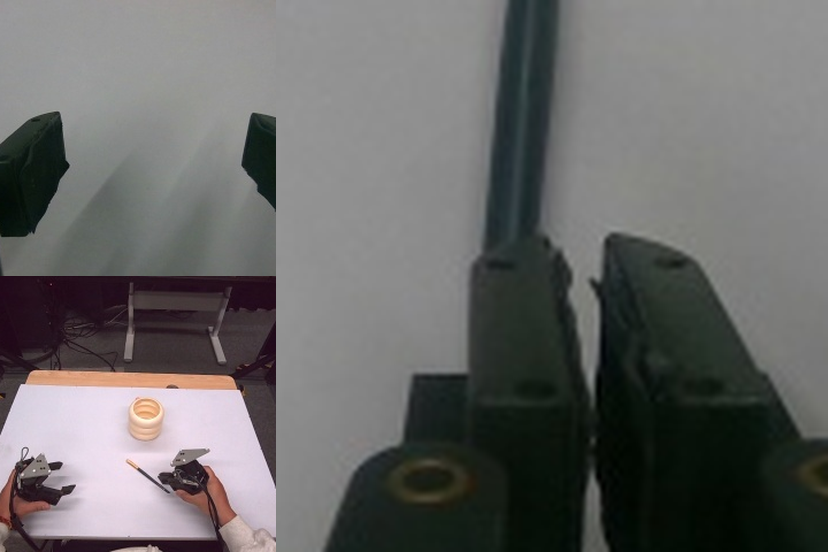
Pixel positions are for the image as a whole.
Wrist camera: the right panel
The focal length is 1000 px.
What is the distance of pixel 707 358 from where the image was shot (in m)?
0.081

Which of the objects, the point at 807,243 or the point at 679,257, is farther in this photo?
the point at 807,243

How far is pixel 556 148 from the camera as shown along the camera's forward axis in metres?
0.146

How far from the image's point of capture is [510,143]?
5.66 inches

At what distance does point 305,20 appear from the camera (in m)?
0.158

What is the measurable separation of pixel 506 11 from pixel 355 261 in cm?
4.8

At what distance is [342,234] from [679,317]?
0.070 metres

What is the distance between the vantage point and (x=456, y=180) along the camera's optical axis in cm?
14.5

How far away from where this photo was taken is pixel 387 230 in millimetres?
142

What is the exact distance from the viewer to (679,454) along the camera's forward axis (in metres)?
0.076

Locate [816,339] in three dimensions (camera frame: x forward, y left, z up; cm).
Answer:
(13.3, -3.4, -0.8)

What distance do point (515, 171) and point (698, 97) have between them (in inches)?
1.18

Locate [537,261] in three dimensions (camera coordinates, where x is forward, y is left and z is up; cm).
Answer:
(9.8, 0.2, 0.1)

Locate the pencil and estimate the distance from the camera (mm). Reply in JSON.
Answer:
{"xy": [524, 52], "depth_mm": 150}

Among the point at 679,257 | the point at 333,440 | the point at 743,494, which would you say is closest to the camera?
the point at 743,494

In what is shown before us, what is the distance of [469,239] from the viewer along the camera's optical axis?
141 mm
